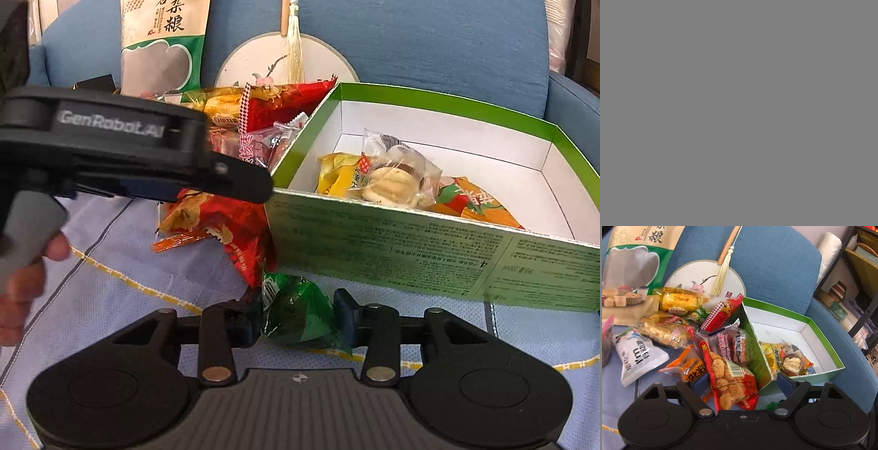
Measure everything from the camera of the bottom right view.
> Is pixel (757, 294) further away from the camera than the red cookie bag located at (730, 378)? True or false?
True.
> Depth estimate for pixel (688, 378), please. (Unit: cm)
That's 13.7 centimeters.
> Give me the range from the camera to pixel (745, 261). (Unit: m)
It's about 0.250 meters away.
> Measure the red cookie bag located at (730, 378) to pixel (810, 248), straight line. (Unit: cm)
45.1 centimeters or so.
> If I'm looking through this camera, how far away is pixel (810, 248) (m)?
Around 0.289 meters.
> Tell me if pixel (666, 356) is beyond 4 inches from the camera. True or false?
True.
